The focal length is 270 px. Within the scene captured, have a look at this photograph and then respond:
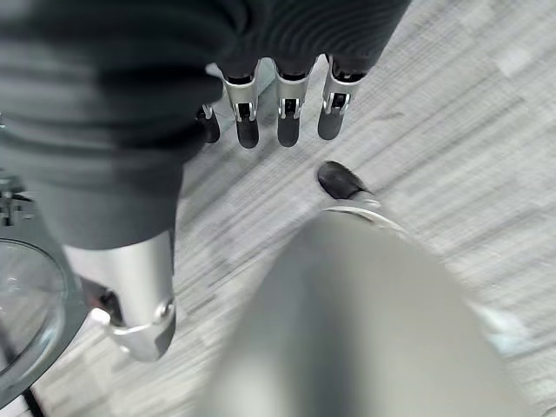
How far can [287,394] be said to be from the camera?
14.6 cm

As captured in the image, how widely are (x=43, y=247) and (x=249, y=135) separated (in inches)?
19.58

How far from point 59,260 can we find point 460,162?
2.514 ft

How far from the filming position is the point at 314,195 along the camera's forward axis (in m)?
0.61

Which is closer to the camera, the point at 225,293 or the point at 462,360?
the point at 462,360

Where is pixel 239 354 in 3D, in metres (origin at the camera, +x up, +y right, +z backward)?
(-0.082, -0.015, -0.166)

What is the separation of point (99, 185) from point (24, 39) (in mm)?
25

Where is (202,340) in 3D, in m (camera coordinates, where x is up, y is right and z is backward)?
(-0.340, -0.176, -0.780)

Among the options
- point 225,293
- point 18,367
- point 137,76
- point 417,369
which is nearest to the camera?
point 137,76

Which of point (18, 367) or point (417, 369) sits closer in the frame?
point (417, 369)

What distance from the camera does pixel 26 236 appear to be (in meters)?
0.45

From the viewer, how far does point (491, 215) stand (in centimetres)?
51.5

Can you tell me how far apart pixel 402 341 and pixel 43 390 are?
1.57 metres

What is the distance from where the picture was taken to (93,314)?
0.07 m

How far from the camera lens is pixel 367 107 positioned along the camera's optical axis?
0.55 m

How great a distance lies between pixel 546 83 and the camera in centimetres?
45.7

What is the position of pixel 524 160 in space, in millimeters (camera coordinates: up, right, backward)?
(108, 465, -486)

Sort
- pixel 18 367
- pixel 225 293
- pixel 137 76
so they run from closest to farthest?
pixel 137 76 < pixel 18 367 < pixel 225 293

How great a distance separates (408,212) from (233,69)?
55.3 centimetres

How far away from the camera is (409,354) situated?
151mm

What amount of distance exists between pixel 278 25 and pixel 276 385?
0.16 meters

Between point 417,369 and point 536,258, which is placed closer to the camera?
point 417,369

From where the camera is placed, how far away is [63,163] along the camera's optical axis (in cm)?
5.1
